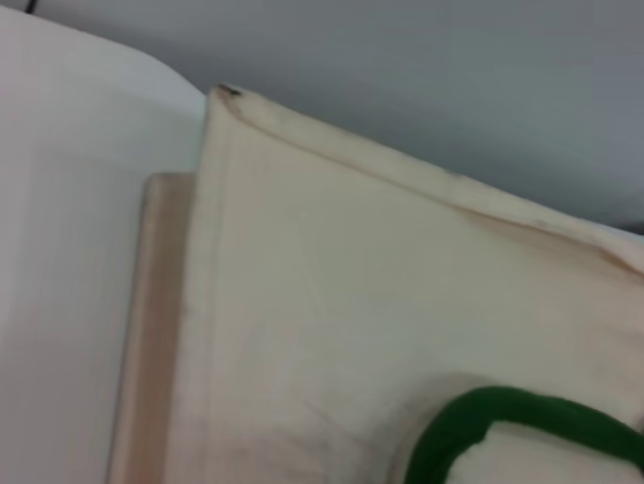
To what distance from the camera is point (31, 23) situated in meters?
0.336

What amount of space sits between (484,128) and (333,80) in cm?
11.6

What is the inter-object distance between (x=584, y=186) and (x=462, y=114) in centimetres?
14.8

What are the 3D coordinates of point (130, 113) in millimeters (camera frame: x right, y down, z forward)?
(-95, -64, 345)

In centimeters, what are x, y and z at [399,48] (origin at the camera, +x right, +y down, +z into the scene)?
(4.3, -10.9, 39.8)

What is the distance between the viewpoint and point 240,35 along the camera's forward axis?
38.0 centimetres

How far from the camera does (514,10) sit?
37.4 cm

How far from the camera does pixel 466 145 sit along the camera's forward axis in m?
0.489

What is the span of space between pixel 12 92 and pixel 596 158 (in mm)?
391

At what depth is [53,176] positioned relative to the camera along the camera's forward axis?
307mm

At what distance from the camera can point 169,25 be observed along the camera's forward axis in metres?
0.371

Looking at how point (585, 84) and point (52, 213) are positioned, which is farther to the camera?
point (585, 84)

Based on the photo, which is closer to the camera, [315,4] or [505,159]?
[315,4]

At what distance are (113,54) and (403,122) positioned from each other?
0.193m

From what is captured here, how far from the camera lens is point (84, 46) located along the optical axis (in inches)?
13.65

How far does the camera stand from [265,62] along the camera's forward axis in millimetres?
402

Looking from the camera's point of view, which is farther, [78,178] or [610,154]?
[610,154]

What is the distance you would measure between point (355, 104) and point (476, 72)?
7.5cm

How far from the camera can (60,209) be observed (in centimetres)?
30.3

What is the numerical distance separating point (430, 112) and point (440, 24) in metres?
0.079

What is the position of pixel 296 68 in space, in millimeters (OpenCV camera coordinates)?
(-15, -101, 407)
